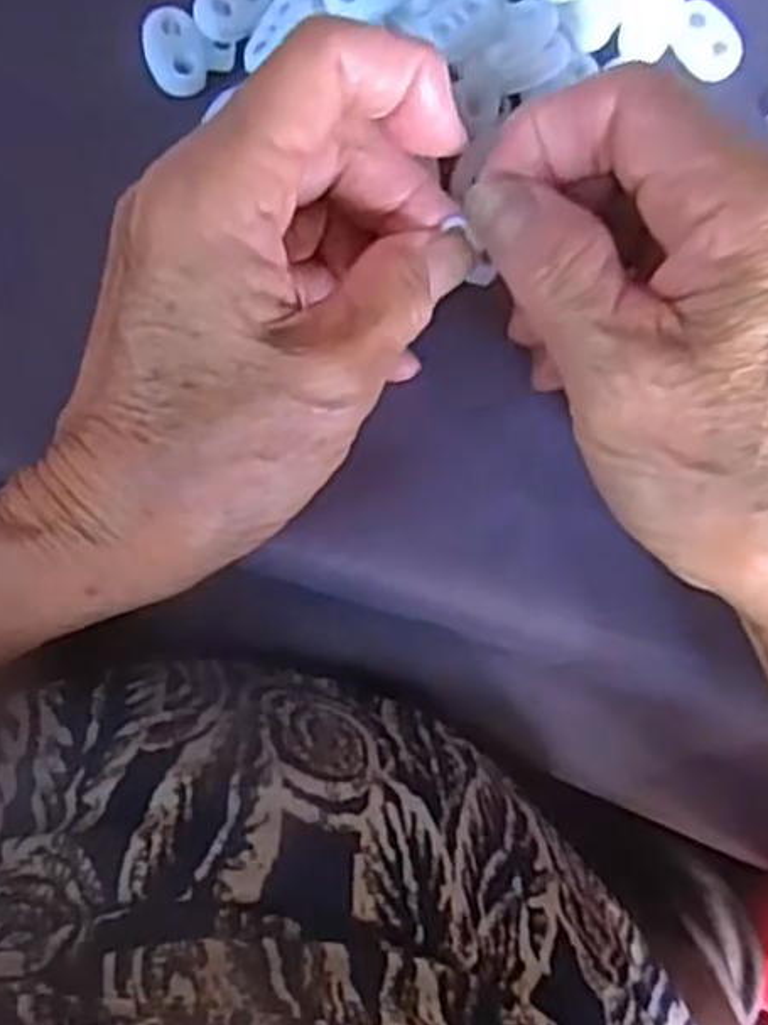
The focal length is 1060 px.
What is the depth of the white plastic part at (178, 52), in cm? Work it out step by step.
Endpoints: (166, 6), (182, 99)
Physical size ~ 2.4 cm
Size in the image = sqrt((182 - 166)**2 + (99 - 6)**2) = 94 px
Depth = focal length * physical size / size in the image = 1060 * 2.4 / 94 = 27.1 cm
